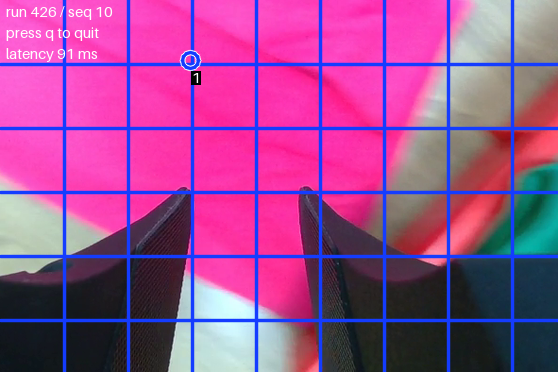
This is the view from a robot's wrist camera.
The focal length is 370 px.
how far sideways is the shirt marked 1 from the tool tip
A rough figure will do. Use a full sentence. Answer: For the fingers to line up with the shirt marked 1, the hand should shift 0.04 m to the left.
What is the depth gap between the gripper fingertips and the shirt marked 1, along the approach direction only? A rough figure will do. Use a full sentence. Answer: In the pointing direction, the distance still to close between the jaws and the shirt marked 1 is 0.12 m.
